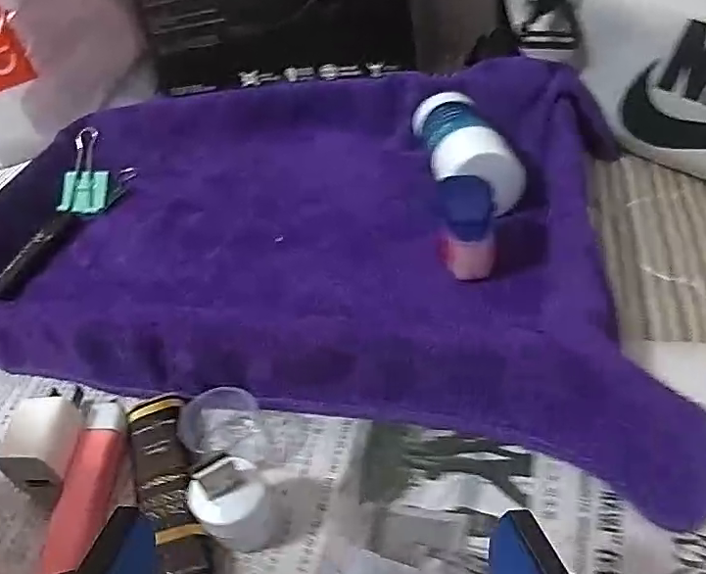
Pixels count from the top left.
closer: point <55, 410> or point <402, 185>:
Point <55, 410>
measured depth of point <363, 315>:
23.5 cm
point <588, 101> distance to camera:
29.0 cm
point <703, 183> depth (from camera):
28.4 cm
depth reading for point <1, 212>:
32.8 cm
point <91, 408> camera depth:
21.2 cm
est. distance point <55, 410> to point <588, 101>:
28.7 cm
